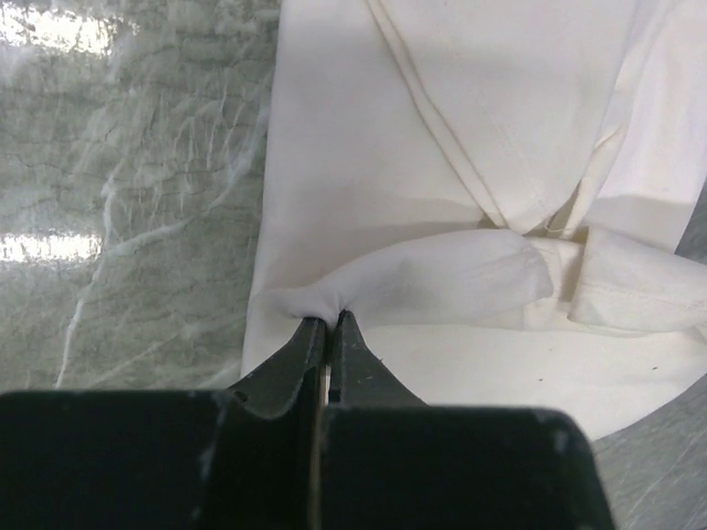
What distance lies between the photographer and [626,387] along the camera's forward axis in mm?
256

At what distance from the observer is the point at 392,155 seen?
17.5 centimetres

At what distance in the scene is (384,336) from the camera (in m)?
0.206

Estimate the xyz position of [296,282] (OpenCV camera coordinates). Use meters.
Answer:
(-0.023, 0.006, 0.181)

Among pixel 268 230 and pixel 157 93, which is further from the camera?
pixel 268 230

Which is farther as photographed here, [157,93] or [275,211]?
[275,211]

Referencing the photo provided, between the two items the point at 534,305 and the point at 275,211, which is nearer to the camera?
the point at 275,211

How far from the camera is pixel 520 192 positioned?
188 mm

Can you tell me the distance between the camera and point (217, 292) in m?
0.177

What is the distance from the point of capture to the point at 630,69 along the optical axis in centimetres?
19.4

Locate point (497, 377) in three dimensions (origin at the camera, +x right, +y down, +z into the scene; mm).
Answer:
(81, 61, 239)

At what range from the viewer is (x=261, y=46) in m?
0.149

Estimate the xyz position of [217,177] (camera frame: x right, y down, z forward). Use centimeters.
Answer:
(-5.0, -3.4, 16.0)

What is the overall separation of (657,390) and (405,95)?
0.765ft

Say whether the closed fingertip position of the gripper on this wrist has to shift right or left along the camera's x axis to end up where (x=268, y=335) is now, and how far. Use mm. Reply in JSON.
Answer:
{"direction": "left", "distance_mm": 30}

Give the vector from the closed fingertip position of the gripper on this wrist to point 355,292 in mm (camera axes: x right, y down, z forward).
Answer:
(7, -9, 9)

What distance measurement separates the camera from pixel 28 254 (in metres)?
0.148

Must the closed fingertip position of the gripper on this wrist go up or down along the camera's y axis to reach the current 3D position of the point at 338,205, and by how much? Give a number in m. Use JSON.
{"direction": "up", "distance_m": 0.043}

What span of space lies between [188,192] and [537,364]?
0.202 metres

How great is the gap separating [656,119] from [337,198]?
0.576 ft

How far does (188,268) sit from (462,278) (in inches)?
4.31

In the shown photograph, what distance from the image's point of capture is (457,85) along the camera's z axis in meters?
0.166

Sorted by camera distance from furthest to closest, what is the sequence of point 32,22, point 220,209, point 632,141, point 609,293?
point 632,141 > point 609,293 > point 220,209 > point 32,22

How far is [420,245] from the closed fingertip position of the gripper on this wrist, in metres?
0.049

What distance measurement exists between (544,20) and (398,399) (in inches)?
7.11

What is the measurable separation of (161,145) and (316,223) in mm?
63

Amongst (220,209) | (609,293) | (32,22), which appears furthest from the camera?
(609,293)
